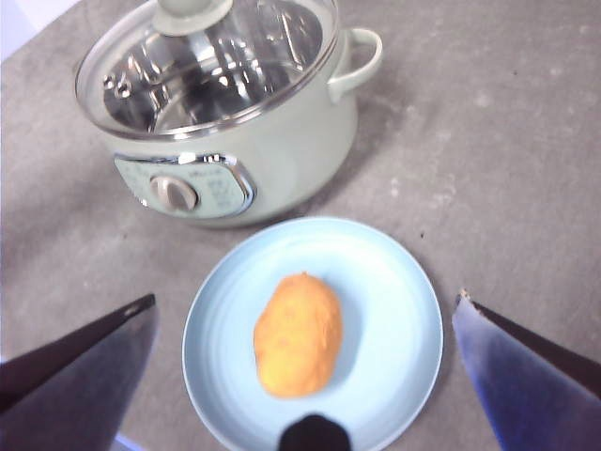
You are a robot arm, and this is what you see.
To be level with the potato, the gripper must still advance 131 millimetres.
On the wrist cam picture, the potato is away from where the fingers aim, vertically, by 104 millimetres down.
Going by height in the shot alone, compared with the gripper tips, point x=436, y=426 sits lower.
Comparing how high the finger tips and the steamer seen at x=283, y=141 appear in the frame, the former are lower.
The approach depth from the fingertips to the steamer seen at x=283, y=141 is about 229 millimetres.
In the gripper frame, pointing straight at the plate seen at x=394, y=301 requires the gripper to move down.
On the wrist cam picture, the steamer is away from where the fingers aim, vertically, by 11 millimetres up.
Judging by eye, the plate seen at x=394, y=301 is 346 millimetres from the camera.
